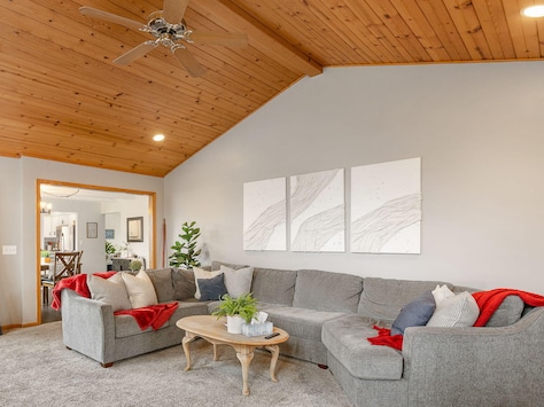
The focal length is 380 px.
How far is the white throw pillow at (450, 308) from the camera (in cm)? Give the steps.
Edges: (432, 315), (479, 315)
Actual span ≈ 33.6 cm
Apparent span = 479 − 432 = 47 px
Distance = focal length × actual span / apparent span = 380 × 33.6 / 47 = 271.7 cm
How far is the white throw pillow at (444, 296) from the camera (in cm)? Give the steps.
Edges: (435, 303), (453, 292)
Actual span ≈ 18.1 cm
Apparent span = √((453 − 435)² + (303 − 292)²) = 21 px
Distance = focal length × actual span / apparent span = 380 × 18.1 / 21 = 327.5 cm
